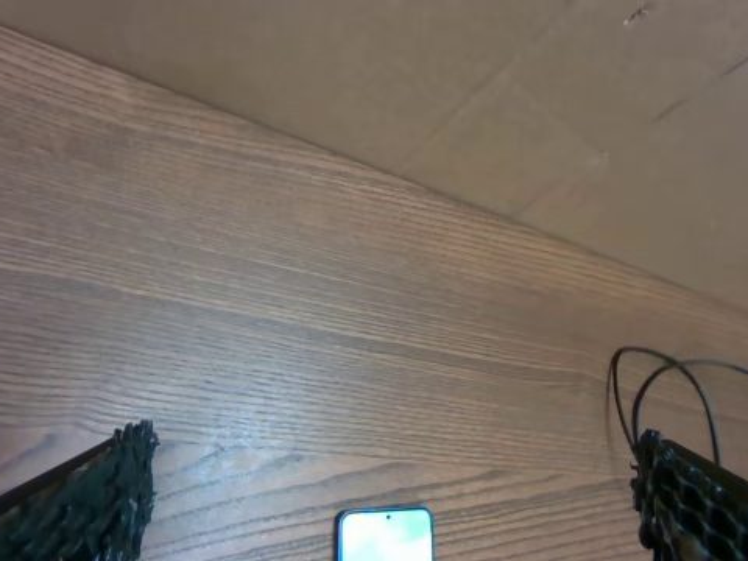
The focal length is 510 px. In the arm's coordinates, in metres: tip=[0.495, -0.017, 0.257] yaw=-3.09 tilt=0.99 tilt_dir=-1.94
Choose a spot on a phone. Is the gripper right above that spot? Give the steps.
Phone: pixel (384, 535)
Going straight down, the gripper lands at: (163, 485)
Gap right in the image ≈ 0.148 m
Gap up in the image ≈ -0.029 m
Image right, in the arm's axes = (cos(yaw), sin(yaw)) = (cos(-3.09), sin(-3.09)) = (-0.999, -0.052)
Image up, in the arm's axes = (-sin(yaw), cos(yaw)) = (0.052, -0.999)
Move = gap right × image right + gap up × image up = 0.148 × (-0.999, -0.052) + (-0.029) × (0.052, -0.999) = (-0.149, 0.021) m
Target = tip + move = (0.495, -0.017) + (-0.149, 0.021) = (0.346, 0.004) m
Length of the move = √((-0.149)² + 0.021²) = 0.150 m
Lined up (within 0.02 m)? 0.150 ≥ 0.02, so no
